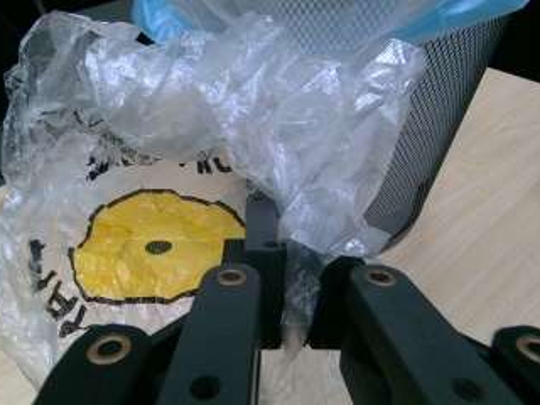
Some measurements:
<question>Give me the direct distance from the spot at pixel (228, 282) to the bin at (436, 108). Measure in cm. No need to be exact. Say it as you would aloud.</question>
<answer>Twenty-two centimetres</answer>
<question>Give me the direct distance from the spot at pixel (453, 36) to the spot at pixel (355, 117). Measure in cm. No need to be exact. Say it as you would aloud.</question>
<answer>Fourteen centimetres</answer>
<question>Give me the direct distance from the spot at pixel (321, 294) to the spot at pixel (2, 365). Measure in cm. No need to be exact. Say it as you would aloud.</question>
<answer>Thirty-two centimetres</answer>
